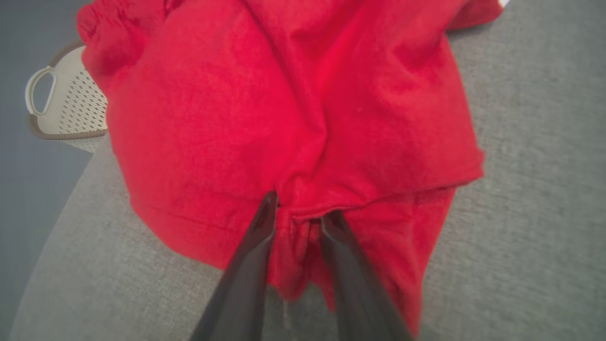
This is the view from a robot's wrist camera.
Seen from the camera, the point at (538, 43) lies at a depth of 0.11 m.
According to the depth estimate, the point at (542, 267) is 0.08 m from the camera.
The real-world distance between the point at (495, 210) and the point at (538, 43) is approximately 0.10 m.
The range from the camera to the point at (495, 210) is 0.09 m.
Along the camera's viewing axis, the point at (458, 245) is 0.09 m out.
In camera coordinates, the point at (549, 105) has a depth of 0.10 m.
